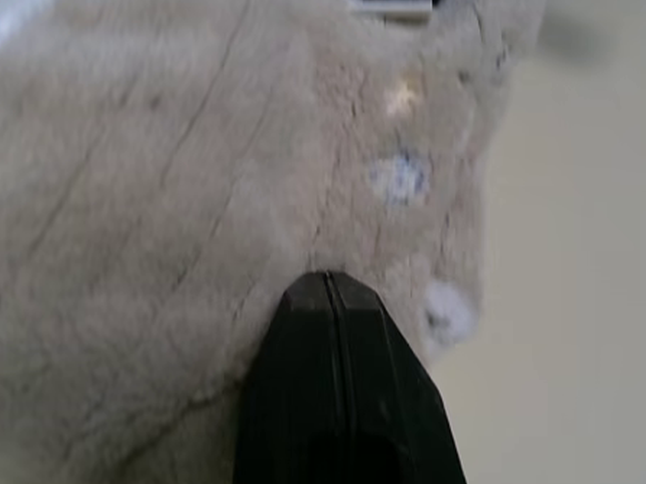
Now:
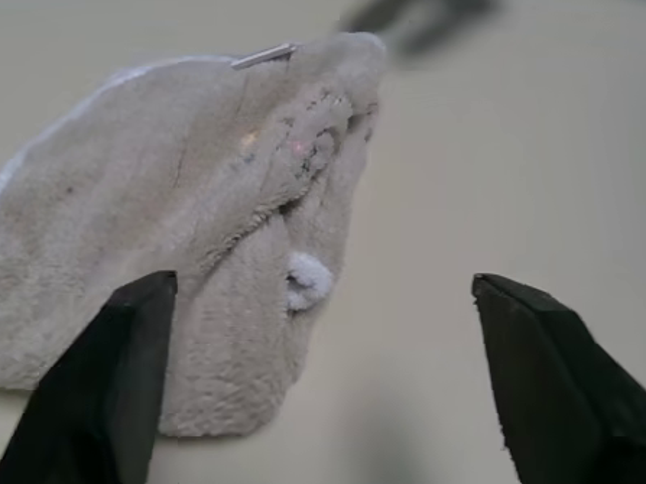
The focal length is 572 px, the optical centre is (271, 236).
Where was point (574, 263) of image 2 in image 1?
out of view
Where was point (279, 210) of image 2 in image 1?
moved
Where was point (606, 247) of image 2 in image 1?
out of view
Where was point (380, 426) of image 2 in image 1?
out of view
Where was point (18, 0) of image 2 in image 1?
out of view
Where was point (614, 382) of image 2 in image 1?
on the gripper
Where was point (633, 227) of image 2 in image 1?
out of view
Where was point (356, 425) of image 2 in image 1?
out of view
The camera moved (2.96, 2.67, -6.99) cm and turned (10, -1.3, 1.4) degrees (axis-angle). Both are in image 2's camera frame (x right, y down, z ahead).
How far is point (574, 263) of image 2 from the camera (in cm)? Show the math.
In image 1: out of view, so can't triangulate
Depth ≈ 22.0 cm
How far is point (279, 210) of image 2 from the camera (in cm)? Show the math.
In image 1: it moved, so can't triangulate
Depth ≈ 21.1 cm
